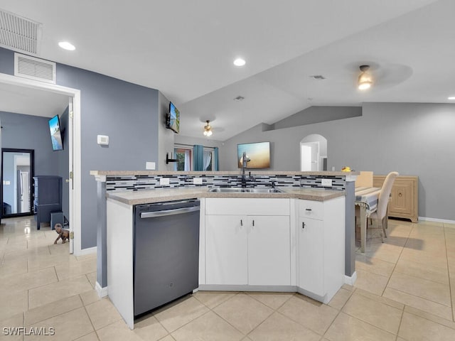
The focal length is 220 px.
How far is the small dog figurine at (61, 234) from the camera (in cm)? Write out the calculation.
Edge pixels: (56, 223), (56, 243)
Actual size ≈ 28.7 cm
Size in the image = 243 − 223 = 20 px
Depth = focal length × actual size ÷ size in the image = 220 × 28.7 ÷ 20 = 315.7 cm
